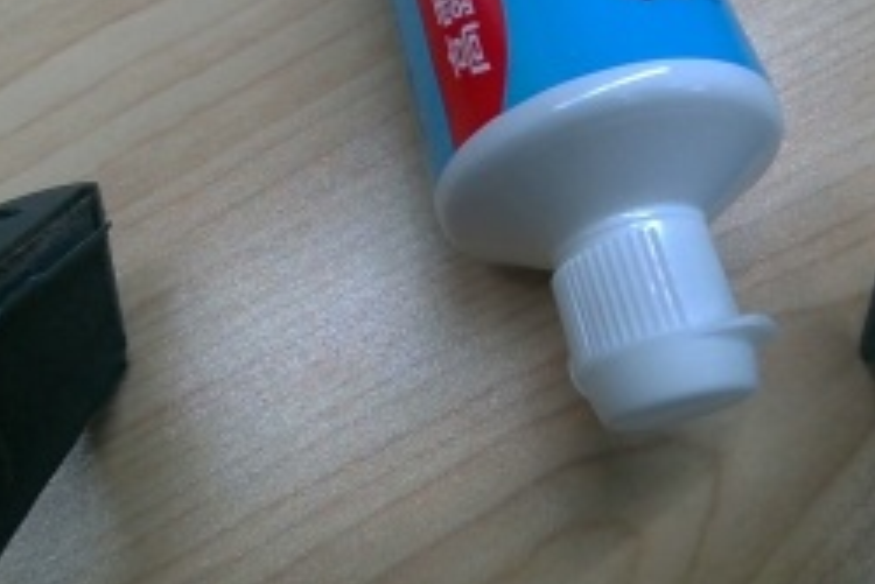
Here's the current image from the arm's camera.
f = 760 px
Prompt: Looking at the picture, what's the actual width of the cap? Answer in a sentence.
Response: A grasp on the cap requires a jaw opening of about 1.6 cm.

Prompt: Estimate depth: the cap. Answer in a sentence.
Response: The cap sits 6.9 cm from the camera.

